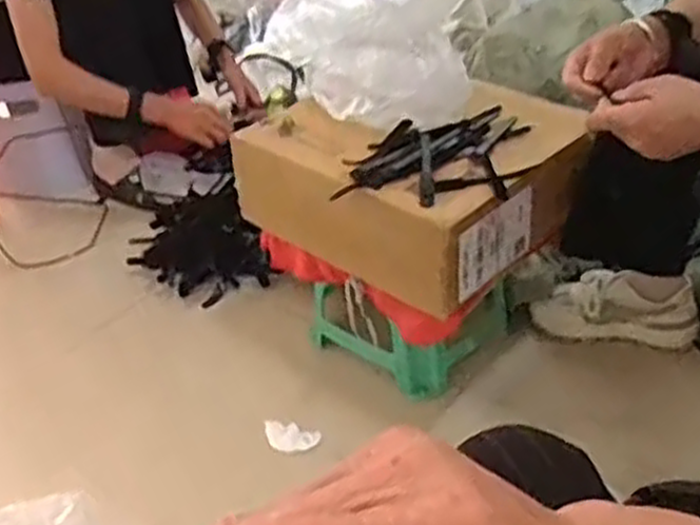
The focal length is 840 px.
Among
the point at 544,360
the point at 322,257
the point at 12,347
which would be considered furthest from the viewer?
the point at 12,347

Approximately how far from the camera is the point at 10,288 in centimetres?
157.9

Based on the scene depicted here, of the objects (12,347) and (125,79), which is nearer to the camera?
(12,347)

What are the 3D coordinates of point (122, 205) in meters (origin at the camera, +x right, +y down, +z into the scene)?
(-0.468, -0.118, 1.758)

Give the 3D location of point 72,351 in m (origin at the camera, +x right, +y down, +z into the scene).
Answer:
(-0.478, 0.154, 1.467)

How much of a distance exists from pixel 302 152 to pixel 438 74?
0.211 m

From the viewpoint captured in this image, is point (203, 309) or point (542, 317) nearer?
point (542, 317)

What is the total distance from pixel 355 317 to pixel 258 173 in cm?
25.7

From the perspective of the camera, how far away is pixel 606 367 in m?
1.255

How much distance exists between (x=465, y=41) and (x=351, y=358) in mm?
809

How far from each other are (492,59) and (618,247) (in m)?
0.477

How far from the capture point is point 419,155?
1.074 m

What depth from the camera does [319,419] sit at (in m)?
1.237

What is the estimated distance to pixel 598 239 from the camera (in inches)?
52.31

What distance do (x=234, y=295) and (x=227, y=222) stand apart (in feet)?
0.446

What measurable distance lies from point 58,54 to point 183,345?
1.886ft

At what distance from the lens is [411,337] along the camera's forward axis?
47.63 inches

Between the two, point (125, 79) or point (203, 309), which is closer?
point (203, 309)

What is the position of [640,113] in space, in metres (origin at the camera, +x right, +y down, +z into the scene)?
(0.272, -0.140, 0.786)

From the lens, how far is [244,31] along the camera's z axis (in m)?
2.446

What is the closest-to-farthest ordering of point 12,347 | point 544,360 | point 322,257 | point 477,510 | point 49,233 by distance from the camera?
point 477,510
point 322,257
point 544,360
point 12,347
point 49,233

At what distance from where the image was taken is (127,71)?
1.773 metres

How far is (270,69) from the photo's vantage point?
2.024m
